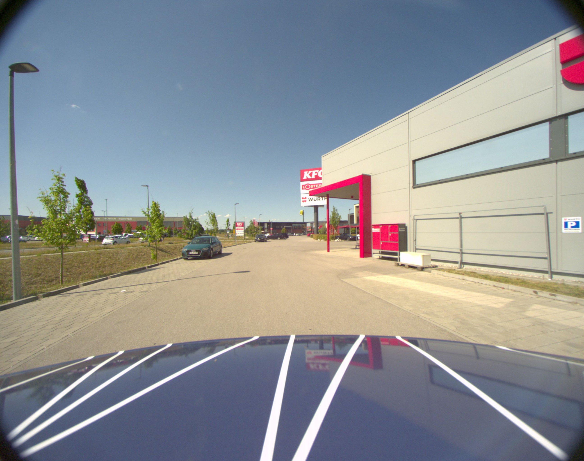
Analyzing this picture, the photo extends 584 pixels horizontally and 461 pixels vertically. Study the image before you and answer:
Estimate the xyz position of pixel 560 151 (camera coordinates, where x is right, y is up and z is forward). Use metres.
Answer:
(7.20, 2.18, 5.52)

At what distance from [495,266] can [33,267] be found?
2193 cm

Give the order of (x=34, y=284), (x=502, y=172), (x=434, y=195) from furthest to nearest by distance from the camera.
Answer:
(x=34, y=284) > (x=434, y=195) > (x=502, y=172)

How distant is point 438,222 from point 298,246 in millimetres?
15777

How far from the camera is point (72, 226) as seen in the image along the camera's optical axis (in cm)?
1085

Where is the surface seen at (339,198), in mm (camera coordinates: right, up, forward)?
(3634, 2654, 16014)

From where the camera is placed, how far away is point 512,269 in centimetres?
630

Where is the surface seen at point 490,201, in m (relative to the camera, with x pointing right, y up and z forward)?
(6.44, 1.03, 6.71)

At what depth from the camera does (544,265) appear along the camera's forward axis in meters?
5.76

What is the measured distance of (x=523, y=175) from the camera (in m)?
6.04

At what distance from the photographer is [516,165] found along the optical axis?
20.3 ft

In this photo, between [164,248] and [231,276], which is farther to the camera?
[164,248]

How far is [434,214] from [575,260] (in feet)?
11.8

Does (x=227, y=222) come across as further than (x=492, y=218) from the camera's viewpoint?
Yes

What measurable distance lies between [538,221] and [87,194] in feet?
105

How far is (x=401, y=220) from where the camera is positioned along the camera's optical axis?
939 centimetres

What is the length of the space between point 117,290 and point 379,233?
10.3 m

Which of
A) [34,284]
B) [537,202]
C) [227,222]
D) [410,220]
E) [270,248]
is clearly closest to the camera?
[537,202]

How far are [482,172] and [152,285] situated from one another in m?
11.8

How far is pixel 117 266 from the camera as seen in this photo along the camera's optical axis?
1624 centimetres

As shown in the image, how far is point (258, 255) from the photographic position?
14.5 metres

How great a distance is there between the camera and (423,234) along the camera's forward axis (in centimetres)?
856

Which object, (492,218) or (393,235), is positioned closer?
(492,218)
